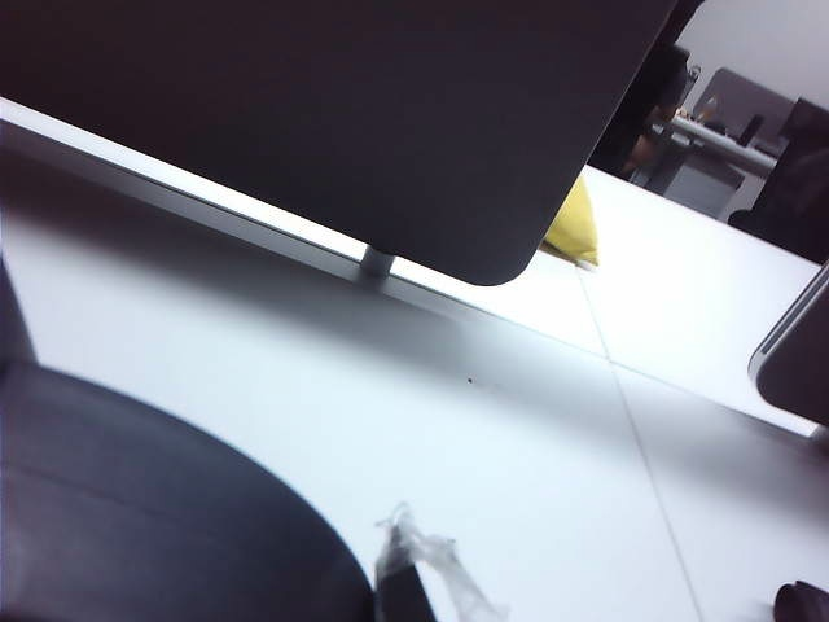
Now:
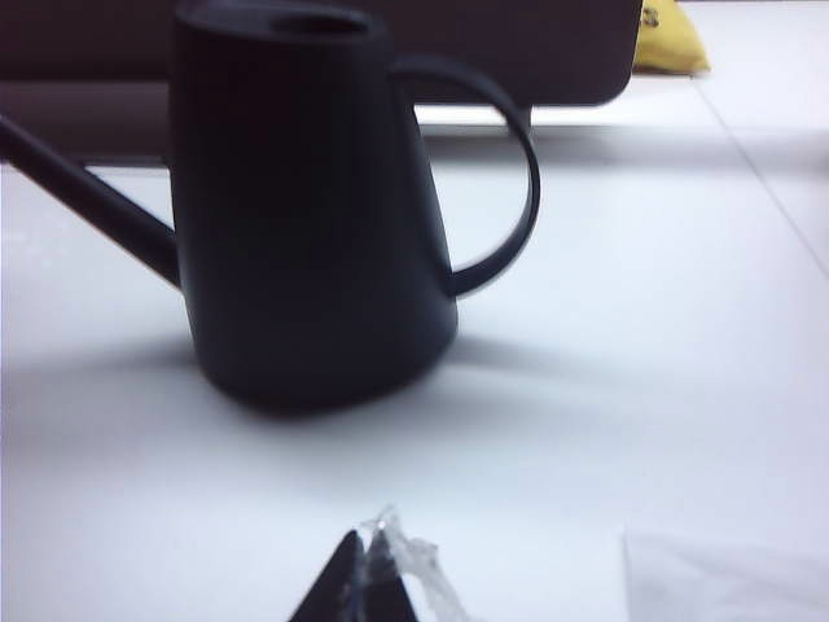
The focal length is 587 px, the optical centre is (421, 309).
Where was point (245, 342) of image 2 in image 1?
out of view
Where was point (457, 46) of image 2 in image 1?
[319, 142]
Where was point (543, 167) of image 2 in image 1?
[382, 358]
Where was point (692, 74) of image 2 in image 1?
[578, 261]
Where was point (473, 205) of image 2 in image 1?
[252, 410]
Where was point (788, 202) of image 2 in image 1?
[678, 531]
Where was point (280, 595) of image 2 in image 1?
out of view
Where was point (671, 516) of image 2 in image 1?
out of view
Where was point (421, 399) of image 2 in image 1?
out of view
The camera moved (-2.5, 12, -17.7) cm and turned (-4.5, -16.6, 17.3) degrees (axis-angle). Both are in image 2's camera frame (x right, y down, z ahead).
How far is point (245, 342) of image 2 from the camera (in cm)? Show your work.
In image 1: out of view, so can't triangulate
Depth by eye ≈ 27.8 cm
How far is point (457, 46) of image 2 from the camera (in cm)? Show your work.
In image 1: (319, 142)
Lens distortion: small
With the camera's turn undone = (319, 142) rotated by (4.5, 16.6, -17.3) degrees = (435, 108)
Shift in y = 108 − 46 = 62 px
Pixels from centre = 108 − 309 = -201 px
Depth = (focal length × move down − pixels from centre × move ahead) / shift = (587 × 12 − (-201) × (-17.7)) / 62 = (7044 − 3557.7) / 62 = 3486.3 / 62 = 56.2 cm
